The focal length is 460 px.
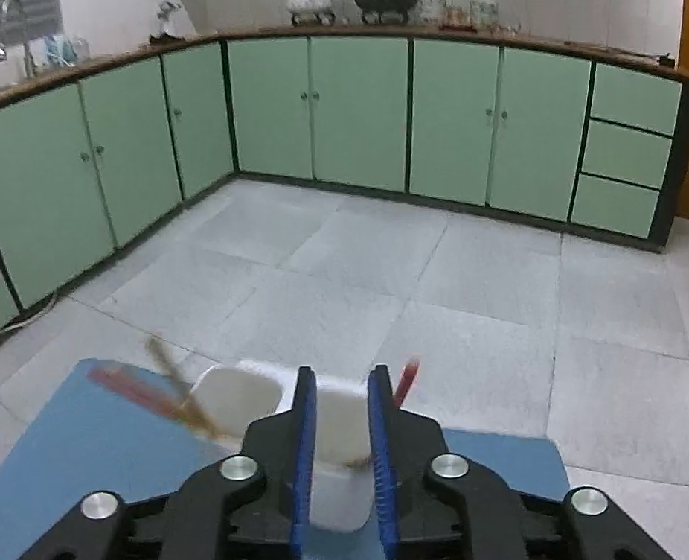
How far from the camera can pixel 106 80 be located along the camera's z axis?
1431 millimetres

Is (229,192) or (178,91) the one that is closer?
(178,91)

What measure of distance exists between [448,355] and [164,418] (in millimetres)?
941

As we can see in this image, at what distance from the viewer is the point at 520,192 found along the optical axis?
1.819 m

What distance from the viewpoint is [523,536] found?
6.4 centimetres

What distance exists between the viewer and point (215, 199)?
2184mm

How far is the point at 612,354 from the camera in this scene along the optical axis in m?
1.216

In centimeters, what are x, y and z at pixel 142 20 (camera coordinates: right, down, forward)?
(-110.8, -140.9, 203.0)

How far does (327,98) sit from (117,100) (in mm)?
918

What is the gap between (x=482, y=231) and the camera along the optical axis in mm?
1851

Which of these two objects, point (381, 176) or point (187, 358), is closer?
point (187, 358)

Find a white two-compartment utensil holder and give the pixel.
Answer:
[246,401]

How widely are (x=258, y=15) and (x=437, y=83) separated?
1357 millimetres

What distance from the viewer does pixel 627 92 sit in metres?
1.392

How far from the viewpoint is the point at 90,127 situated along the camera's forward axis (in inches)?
56.05

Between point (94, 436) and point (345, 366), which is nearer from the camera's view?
point (94, 436)

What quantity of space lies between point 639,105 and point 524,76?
47.7 cm

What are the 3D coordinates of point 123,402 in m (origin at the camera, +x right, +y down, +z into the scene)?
(-0.256, 0.144, 0.475)

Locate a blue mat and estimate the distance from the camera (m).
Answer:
(96, 471), 0.396 m
